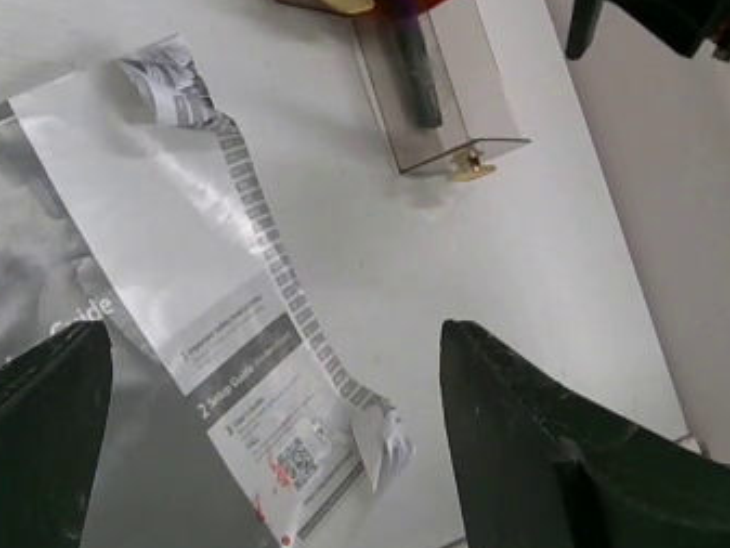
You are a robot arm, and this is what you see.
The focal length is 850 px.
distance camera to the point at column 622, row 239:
0.886 m
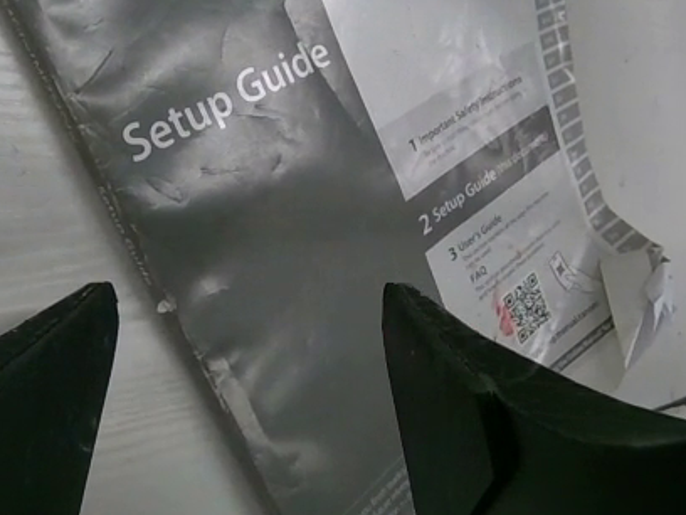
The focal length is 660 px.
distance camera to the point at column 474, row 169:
0.234 m
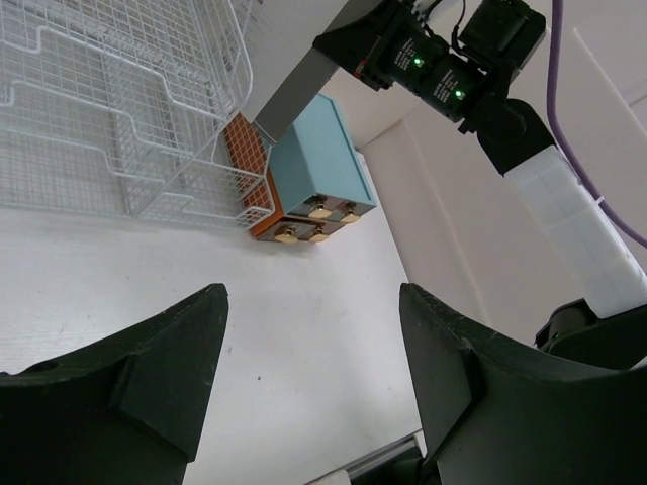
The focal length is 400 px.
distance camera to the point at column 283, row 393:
0.548 m
